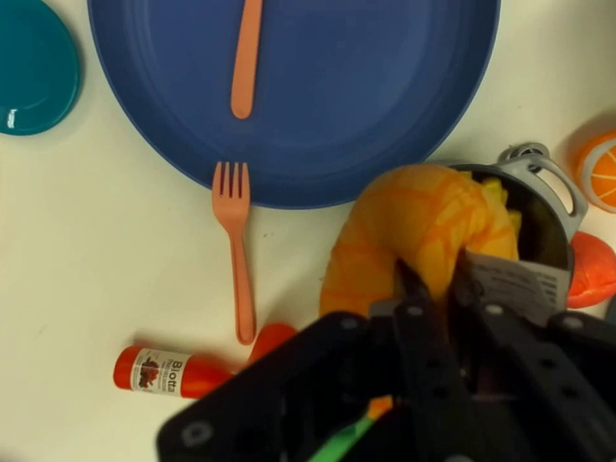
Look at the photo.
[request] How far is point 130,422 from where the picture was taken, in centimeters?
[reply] Depth: 41.3 cm.
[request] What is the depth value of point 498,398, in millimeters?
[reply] Close to 95 mm.
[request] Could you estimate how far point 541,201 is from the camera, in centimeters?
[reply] I'd say 25.4 cm.
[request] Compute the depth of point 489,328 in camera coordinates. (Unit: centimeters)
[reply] 11.5 cm, roughly.
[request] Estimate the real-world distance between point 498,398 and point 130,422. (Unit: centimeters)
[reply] Approximately 39.2 cm.
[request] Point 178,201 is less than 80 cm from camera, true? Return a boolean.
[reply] true
